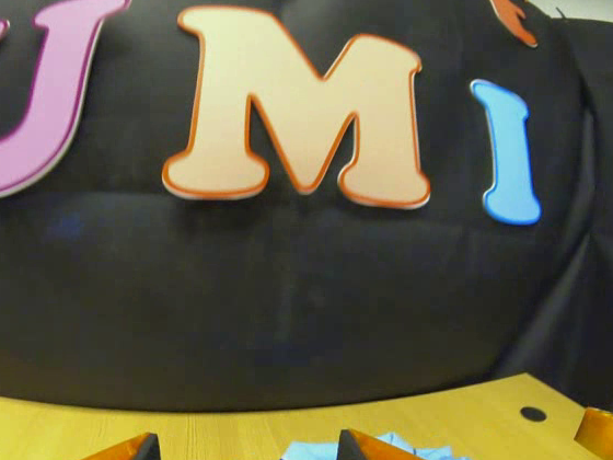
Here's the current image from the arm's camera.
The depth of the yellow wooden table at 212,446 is 12.5 inches.
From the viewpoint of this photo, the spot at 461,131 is 18.6 inches away.
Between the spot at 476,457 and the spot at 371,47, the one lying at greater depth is the spot at 371,47.
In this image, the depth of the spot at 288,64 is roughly 15.1 inches.
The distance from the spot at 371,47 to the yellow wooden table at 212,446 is 24.4 inches.
